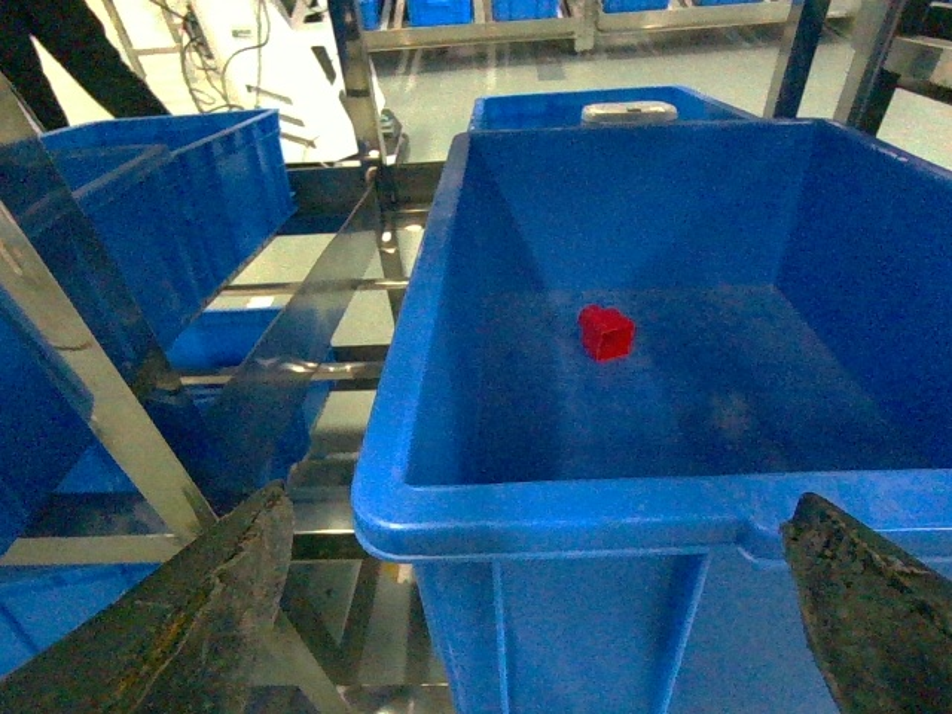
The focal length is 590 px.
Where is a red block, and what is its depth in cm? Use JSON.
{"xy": [604, 333], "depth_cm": 52.2}
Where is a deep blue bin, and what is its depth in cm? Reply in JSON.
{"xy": [552, 507], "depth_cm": 16.5}
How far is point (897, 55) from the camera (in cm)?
77.3
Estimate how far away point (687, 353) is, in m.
0.542
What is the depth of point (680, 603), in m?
0.194
